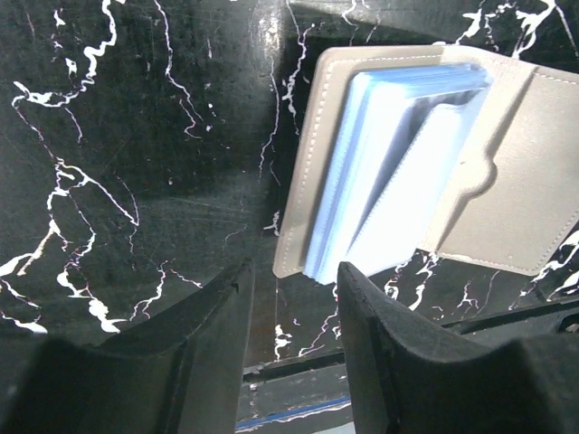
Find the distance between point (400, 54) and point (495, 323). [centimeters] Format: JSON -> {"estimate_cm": 28}
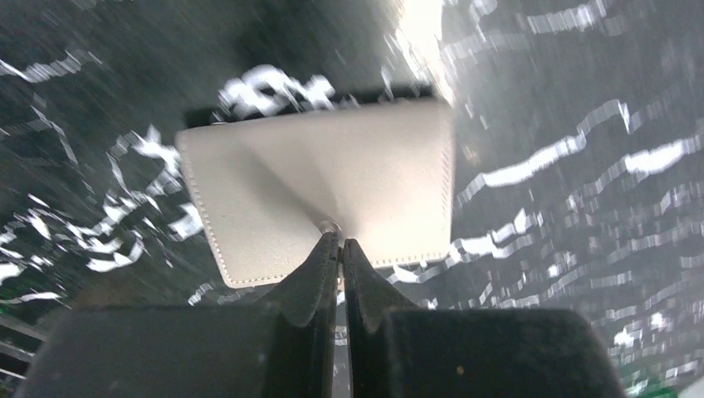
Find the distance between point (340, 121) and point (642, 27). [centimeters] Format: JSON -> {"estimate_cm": 12}
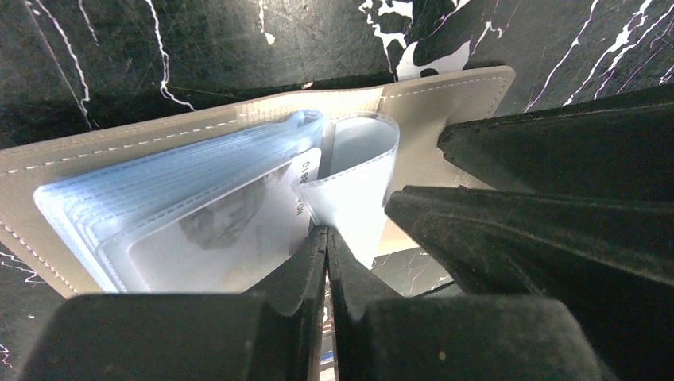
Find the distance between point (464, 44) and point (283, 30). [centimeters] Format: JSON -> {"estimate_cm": 6}
